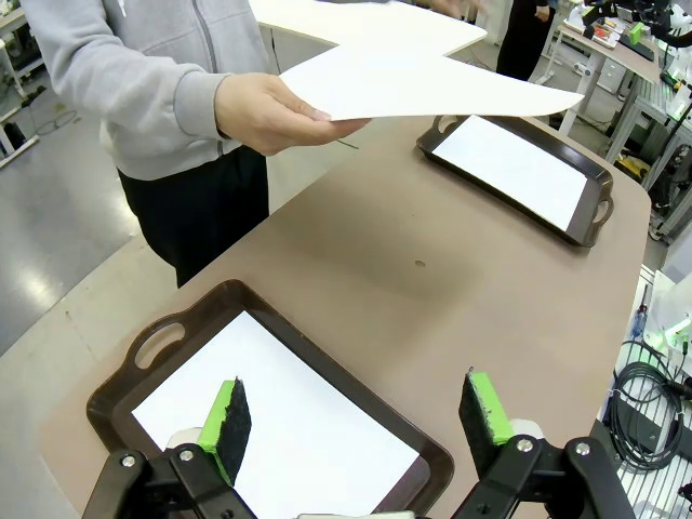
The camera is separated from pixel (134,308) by 1.5 meters.
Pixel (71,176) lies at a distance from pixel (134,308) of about 1.2 meters.
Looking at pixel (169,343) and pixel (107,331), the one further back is pixel (107,331).
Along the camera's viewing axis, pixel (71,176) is 2.0 meters out.
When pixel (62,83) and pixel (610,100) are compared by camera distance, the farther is pixel (610,100).
